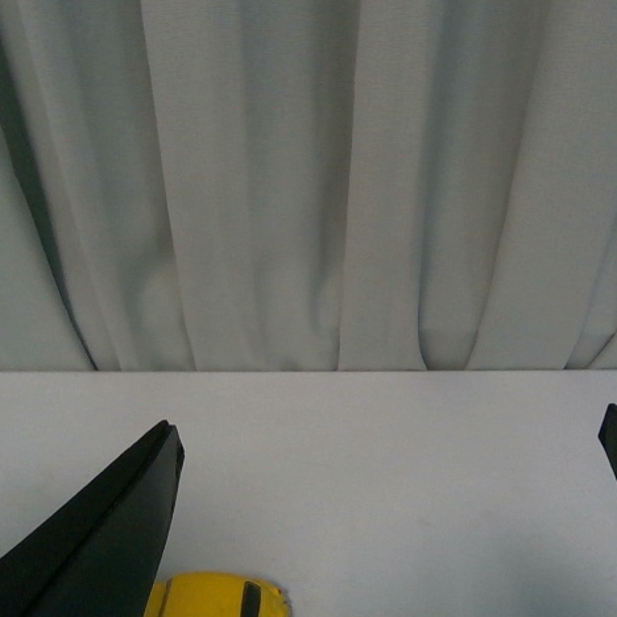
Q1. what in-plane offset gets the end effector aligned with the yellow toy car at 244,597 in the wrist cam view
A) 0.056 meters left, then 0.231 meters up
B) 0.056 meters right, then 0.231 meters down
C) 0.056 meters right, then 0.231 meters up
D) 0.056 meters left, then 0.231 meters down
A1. D)

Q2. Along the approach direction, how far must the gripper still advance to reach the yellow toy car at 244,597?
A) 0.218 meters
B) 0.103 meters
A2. B)

